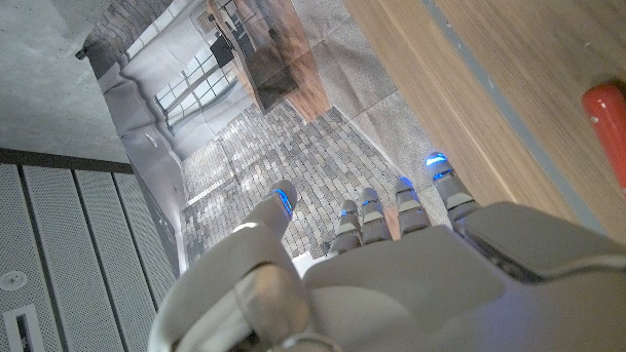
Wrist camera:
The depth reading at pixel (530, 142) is 222 millimetres.
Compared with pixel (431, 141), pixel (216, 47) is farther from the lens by 213 millimetres.
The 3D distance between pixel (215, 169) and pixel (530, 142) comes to 695 millimetres.
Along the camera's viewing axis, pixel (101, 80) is 839 millimetres out.
